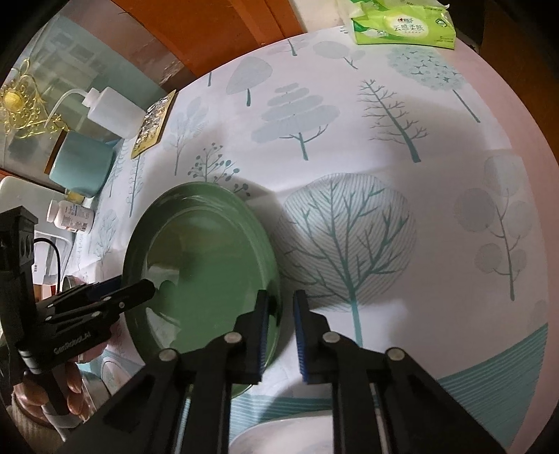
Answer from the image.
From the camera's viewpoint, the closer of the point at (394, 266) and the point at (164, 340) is the point at (394, 266).
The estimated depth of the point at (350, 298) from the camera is 4.6 in.
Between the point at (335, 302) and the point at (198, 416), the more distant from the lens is the point at (335, 302).
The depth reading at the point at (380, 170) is 4.8 in.
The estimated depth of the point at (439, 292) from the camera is 3.8 in.
